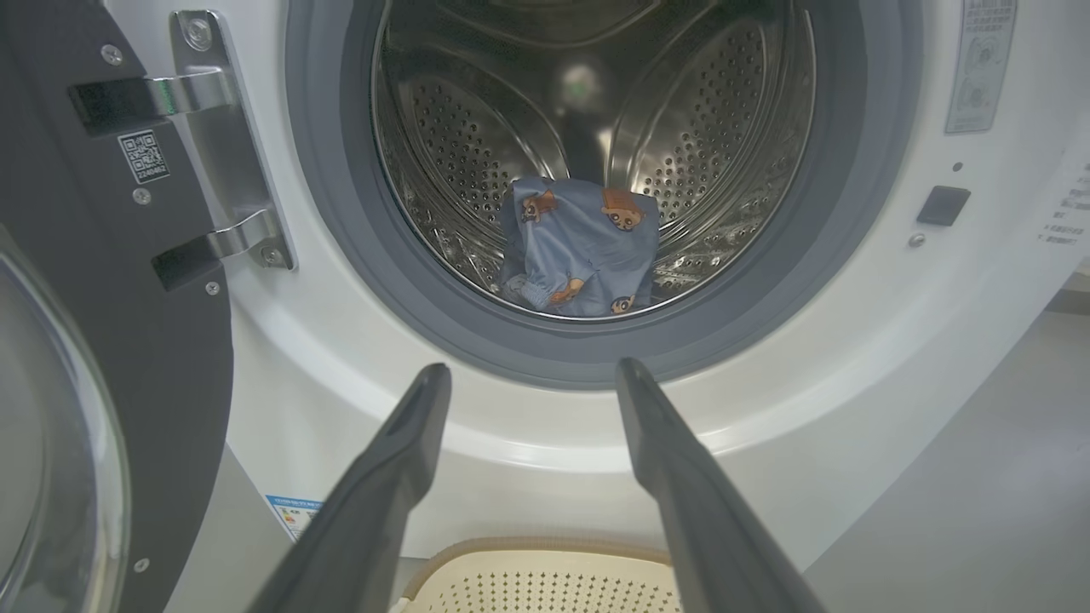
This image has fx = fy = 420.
true width of the clothes:
155 millimeters.
proximity winner the steel drum vs the black washing machine door:
The black washing machine door.
